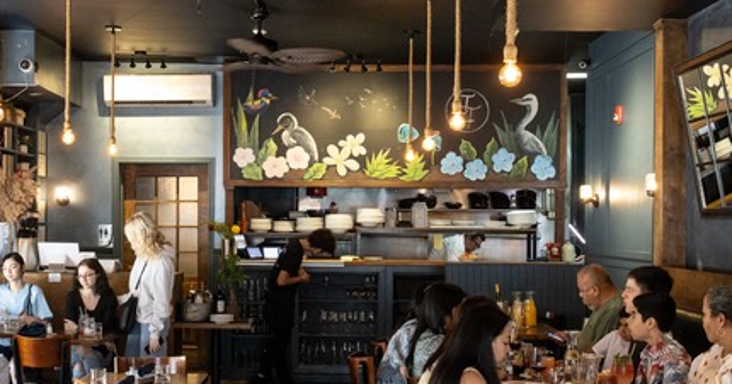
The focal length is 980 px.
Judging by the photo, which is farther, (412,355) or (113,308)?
(113,308)

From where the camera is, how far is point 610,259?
9.65 m

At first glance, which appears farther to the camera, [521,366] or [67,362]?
[67,362]

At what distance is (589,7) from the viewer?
22.5ft

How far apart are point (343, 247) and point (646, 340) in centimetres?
673

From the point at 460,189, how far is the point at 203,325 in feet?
13.4

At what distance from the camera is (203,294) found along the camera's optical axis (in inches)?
366

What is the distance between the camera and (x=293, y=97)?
11.4 meters

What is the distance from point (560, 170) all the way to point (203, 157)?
4.13m

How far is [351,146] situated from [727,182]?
5.40 m

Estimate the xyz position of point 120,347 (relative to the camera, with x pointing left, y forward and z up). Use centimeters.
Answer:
(202, 782, -128)

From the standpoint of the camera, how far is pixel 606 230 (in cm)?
983

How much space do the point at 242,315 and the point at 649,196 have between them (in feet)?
14.0

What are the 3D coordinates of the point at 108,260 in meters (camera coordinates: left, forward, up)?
(2.60, 9.64, -0.69)

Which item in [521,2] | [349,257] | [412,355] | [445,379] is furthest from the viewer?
[349,257]

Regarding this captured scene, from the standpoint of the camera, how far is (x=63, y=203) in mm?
11241

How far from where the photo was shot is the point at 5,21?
9.17 meters

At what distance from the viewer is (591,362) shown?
4382 mm

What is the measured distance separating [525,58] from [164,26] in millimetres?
4191

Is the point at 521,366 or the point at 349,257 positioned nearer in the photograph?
the point at 521,366

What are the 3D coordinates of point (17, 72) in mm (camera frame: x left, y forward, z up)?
(3451, 9500, 1195)

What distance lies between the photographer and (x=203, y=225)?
11.7m

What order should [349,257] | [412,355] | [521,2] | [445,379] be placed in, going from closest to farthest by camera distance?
1. [445,379]
2. [412,355]
3. [521,2]
4. [349,257]
